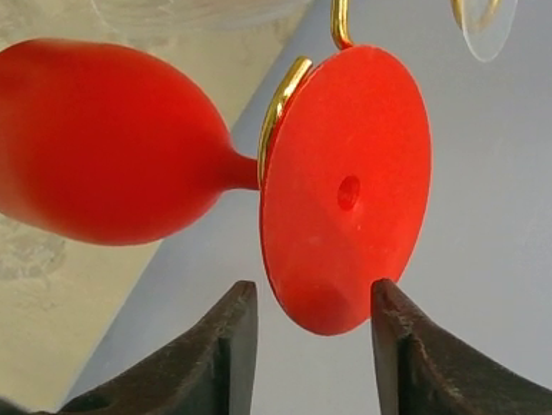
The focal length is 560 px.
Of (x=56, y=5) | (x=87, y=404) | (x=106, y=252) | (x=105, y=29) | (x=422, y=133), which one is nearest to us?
(x=87, y=404)

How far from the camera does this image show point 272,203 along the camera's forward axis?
124mm

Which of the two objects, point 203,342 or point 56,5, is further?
point 56,5

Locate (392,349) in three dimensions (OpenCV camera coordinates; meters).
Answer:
(0.022, 0.027, 0.106)

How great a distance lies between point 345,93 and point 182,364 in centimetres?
7.6

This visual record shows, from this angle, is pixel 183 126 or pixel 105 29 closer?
pixel 183 126

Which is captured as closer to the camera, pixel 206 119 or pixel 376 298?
pixel 376 298

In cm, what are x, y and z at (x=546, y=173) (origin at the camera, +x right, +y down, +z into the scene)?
(20.7, -2.6, 41.4)

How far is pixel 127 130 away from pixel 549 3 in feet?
1.55

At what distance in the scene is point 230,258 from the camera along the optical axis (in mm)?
498

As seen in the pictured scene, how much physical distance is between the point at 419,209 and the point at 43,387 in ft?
1.24

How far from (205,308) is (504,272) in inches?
9.65

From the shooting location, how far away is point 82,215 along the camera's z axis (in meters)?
0.20

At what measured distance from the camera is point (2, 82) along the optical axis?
215mm

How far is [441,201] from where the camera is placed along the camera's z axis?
0.44m

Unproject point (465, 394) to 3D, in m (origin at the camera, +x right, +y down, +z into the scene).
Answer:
(0.024, 0.024, 0.070)

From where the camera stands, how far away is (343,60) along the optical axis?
13.1cm

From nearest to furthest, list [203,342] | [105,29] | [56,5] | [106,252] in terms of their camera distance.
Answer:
1. [203,342]
2. [56,5]
3. [105,29]
4. [106,252]

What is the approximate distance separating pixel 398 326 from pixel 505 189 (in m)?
0.36

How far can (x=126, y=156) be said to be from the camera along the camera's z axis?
18.2 cm

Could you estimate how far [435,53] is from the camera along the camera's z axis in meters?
0.54

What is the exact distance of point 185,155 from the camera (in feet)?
0.60

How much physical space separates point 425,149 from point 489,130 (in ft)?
1.06
